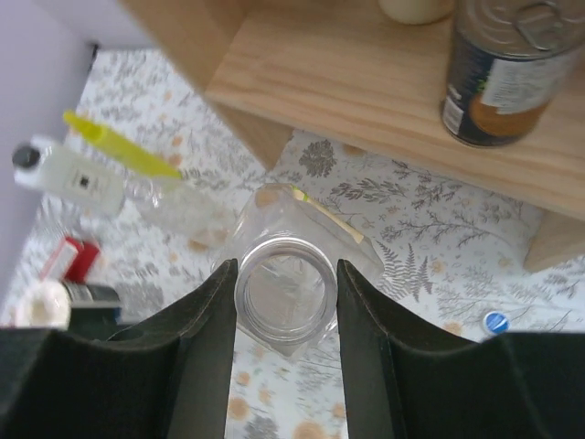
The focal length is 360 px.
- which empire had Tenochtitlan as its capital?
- Tenochtitlan was the capital of the Aztec Empire.
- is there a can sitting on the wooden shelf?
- Yes, at the upper right.
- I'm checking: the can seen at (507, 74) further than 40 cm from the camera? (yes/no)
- no
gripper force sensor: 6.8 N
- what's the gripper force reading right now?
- The gripper force sensor reads 6.8 N.
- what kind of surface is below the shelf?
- A white surface with a floral pattern
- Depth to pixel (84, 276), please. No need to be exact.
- around 62 cm
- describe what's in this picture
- A black two-fingered gripper holds a clear plastic container over a floral-patterned surface, with a can on a wooden shelf at the upper right and bottles and other small items at the left.
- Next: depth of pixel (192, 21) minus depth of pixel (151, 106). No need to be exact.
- around -36 cm
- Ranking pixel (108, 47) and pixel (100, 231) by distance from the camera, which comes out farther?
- pixel (108, 47)
